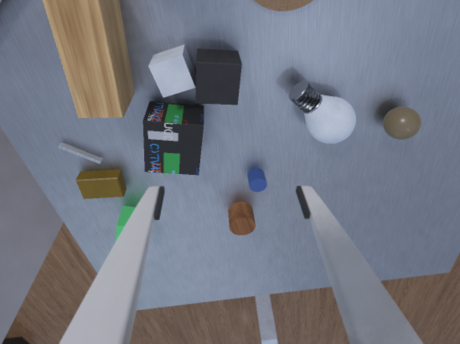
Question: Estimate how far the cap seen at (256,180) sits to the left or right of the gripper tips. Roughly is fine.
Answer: right 0.04 m

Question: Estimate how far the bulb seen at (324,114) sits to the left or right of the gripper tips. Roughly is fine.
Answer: right 0.11 m

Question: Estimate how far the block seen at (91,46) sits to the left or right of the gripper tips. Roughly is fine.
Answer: left 0.11 m

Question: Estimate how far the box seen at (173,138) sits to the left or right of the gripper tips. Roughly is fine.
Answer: left 0.05 m

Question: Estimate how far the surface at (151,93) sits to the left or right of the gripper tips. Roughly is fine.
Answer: left 0.08 m

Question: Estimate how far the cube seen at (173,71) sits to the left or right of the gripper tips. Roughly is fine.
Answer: left 0.05 m

